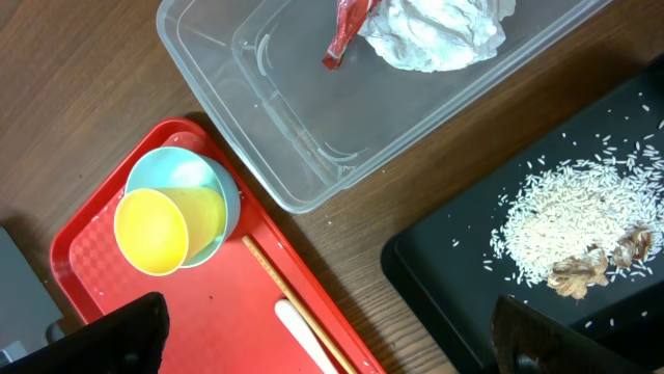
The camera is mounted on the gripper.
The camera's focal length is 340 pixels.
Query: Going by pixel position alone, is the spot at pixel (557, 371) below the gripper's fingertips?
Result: yes
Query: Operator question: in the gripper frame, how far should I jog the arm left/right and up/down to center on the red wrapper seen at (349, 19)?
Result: right by 1.5 centimetres; up by 8.2 centimetres
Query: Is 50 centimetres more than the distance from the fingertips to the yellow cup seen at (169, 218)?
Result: yes
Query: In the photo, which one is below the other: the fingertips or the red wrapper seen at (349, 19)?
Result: the fingertips
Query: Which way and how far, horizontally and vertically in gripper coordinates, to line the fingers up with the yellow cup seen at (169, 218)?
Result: left by 14.1 centimetres; down by 7.7 centimetres
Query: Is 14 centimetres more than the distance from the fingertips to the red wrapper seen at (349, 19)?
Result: no
